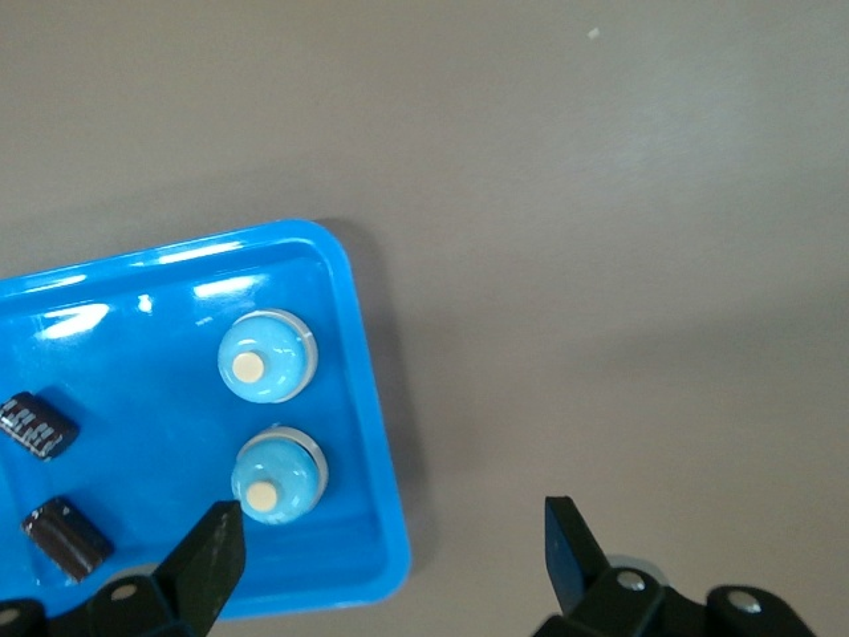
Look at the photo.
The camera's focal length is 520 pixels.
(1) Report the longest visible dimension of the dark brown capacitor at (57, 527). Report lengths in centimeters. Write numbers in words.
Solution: six centimetres
